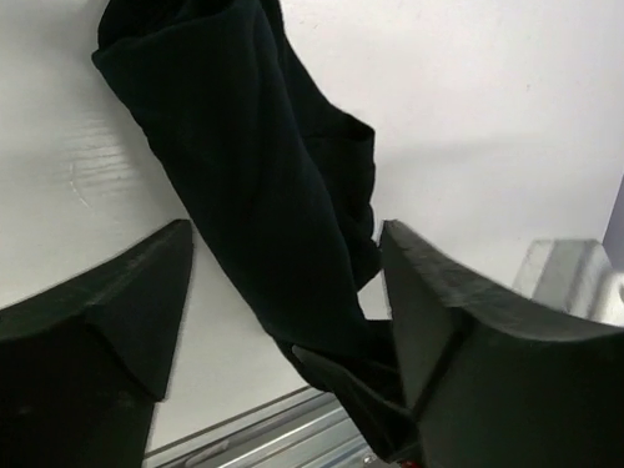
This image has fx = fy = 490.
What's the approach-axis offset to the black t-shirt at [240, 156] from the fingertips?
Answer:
approx. 62 mm
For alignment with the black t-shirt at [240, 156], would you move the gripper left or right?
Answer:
left
